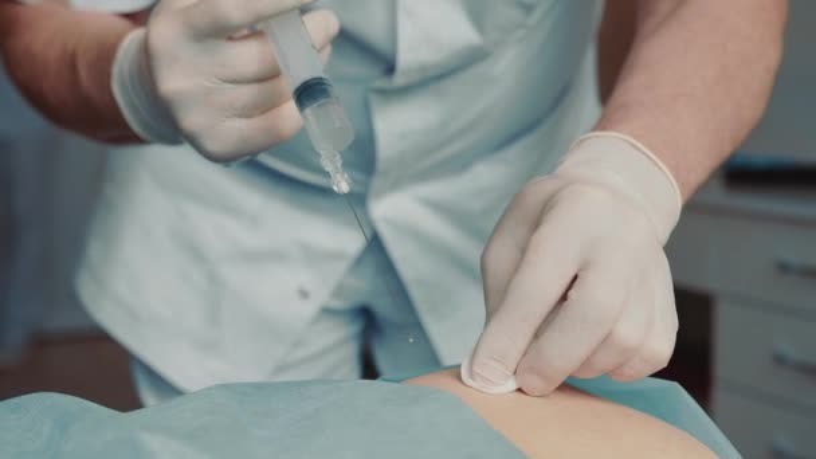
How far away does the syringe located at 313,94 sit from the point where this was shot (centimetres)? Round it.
92
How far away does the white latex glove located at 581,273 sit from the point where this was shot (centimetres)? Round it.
94
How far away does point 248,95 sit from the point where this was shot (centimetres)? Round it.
101
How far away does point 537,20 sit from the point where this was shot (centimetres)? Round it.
119
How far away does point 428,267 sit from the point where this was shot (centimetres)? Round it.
124
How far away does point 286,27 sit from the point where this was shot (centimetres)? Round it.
95
